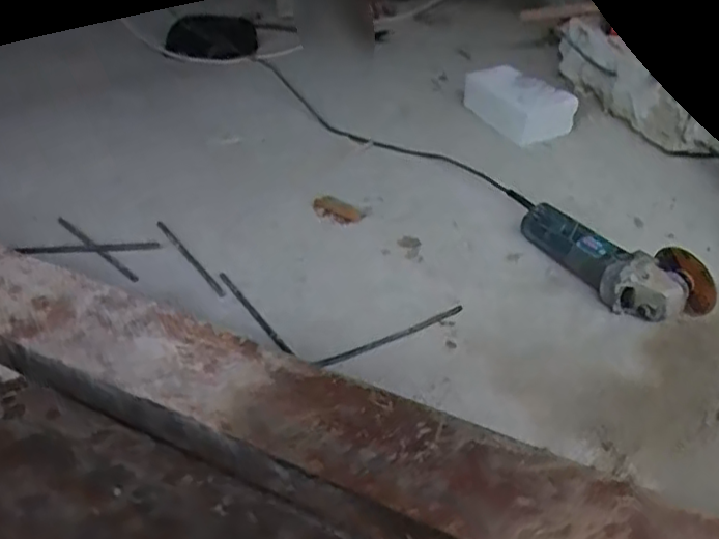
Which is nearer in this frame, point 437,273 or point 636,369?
point 636,369

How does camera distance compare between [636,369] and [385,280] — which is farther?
[385,280]

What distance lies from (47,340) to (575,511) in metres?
0.55

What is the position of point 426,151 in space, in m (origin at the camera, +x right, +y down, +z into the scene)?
(0.120, -0.211, 1.197)

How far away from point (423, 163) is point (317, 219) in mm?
256

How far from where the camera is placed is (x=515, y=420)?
745 millimetres

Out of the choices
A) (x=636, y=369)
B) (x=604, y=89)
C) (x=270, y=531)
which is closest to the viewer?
(x=270, y=531)

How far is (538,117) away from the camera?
1194mm

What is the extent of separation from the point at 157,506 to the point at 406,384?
35.3cm

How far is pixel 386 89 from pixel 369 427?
0.95 meters

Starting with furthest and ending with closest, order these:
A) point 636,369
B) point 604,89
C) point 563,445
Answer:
1. point 604,89
2. point 636,369
3. point 563,445

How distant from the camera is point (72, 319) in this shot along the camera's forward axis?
73.8 centimetres

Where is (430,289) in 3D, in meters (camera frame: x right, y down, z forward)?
(0.096, 0.027, 0.905)

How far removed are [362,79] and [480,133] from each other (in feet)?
1.03

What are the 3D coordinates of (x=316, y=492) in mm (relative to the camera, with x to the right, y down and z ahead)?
(-38, 196, 584)

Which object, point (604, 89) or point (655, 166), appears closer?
point (655, 166)

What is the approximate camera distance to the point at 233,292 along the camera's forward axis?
88.4 centimetres

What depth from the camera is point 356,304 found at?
2.830ft

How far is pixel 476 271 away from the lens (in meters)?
0.95

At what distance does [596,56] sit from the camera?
52.34 inches

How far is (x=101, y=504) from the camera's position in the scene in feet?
1.61

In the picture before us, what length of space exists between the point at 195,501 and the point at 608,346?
0.55 meters

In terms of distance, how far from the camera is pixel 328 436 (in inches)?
24.03
